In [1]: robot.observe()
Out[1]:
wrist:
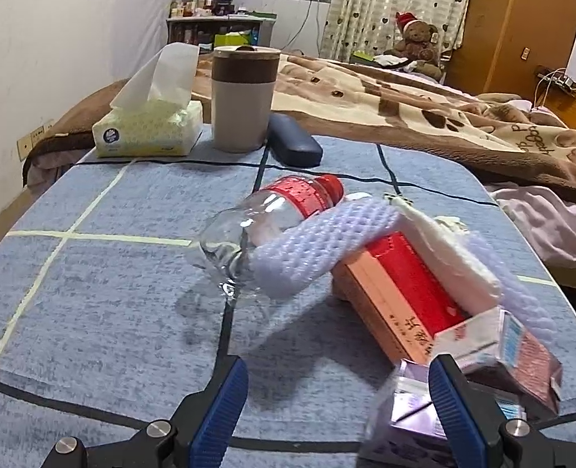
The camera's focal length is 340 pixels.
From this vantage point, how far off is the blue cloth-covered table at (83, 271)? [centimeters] about 24.0 cm
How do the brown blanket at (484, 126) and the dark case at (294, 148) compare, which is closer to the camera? the dark case
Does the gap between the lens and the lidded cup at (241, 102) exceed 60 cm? no
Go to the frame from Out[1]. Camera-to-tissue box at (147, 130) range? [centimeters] about 39.2 cm
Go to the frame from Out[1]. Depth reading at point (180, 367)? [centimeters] about 18.5 cm
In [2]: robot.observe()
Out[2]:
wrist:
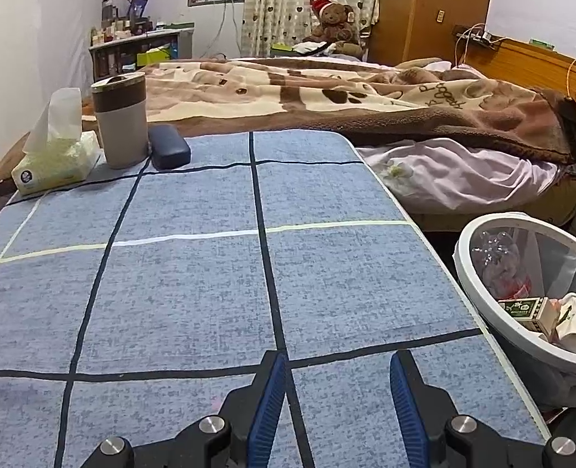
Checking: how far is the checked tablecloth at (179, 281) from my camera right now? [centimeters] about 28.3 cm
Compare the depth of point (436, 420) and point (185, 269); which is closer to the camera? point (436, 420)
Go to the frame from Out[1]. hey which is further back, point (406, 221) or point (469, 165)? point (469, 165)
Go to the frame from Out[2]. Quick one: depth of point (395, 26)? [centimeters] about 197.5 cm
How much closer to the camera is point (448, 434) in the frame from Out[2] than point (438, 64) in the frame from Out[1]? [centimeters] 221.8 cm
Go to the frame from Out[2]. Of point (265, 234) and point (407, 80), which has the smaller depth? point (265, 234)
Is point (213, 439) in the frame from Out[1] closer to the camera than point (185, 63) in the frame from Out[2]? yes
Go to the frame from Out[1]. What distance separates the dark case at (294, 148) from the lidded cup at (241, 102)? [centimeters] about 9.1 cm
